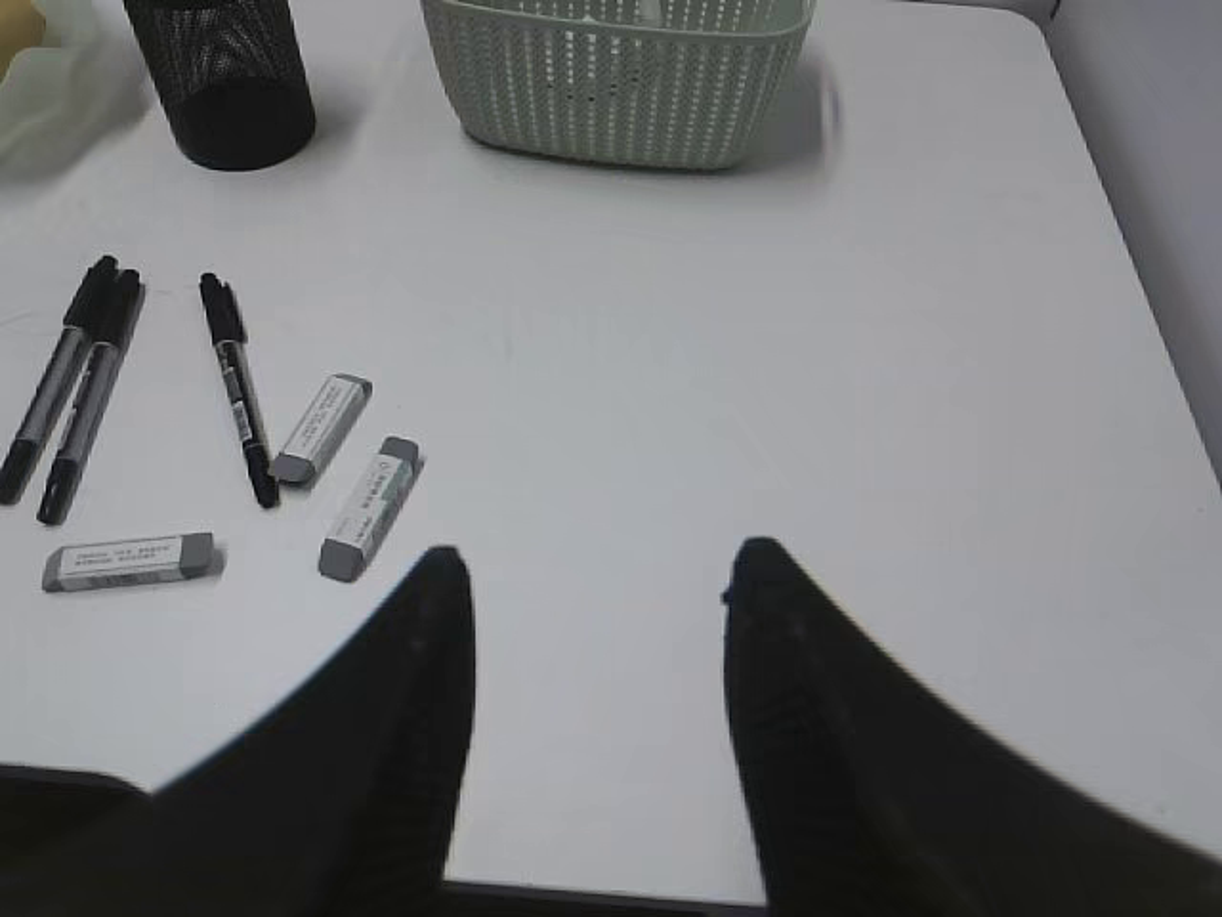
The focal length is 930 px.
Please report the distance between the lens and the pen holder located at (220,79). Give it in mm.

It's roughly 463 millimeters from the lens.

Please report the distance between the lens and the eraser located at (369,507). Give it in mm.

It's roughly 364 millimeters from the lens.

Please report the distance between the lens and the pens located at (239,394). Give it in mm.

It's roughly 398 millimeters from the lens.

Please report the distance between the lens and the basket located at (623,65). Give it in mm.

It's roughly 451 millimeters from the lens.

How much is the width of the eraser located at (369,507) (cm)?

Approximately 2.0 centimeters.

